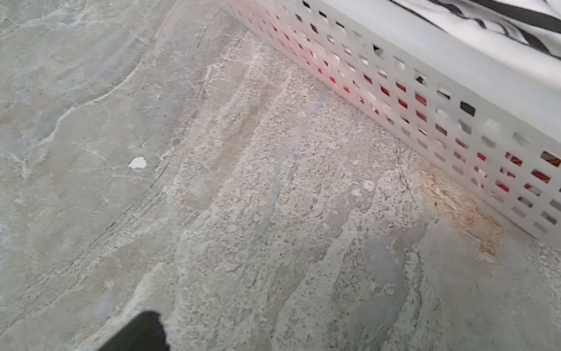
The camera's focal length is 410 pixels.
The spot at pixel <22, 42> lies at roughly 0.291 m from the camera.
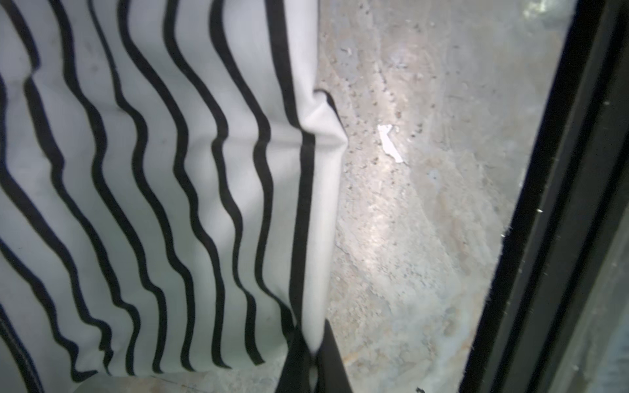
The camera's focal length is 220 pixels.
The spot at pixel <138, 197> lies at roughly 0.113 m from the camera.
